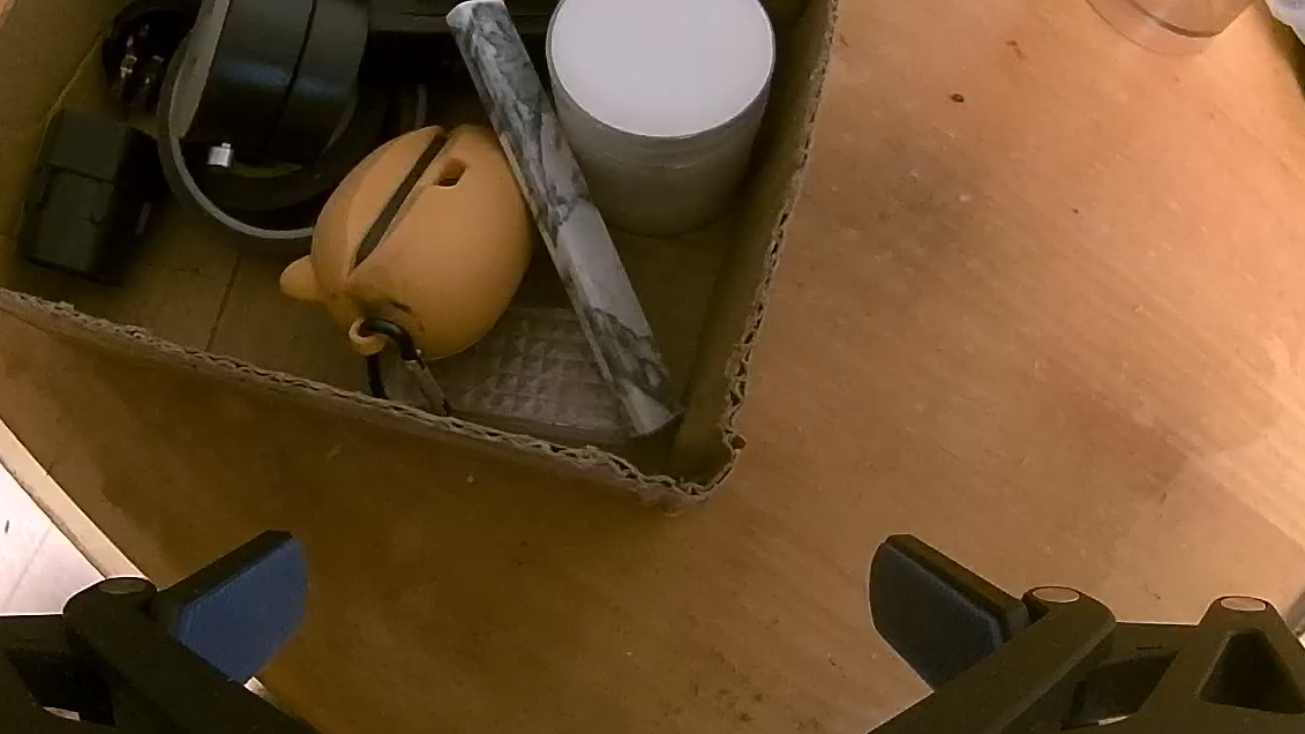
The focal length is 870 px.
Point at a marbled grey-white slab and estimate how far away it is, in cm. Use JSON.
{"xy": [503, 74], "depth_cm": 20.8}
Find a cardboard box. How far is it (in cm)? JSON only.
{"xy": [196, 304], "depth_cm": 24.8}
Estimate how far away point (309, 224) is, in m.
0.241
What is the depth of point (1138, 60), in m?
0.257
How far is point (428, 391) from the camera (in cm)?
21.2
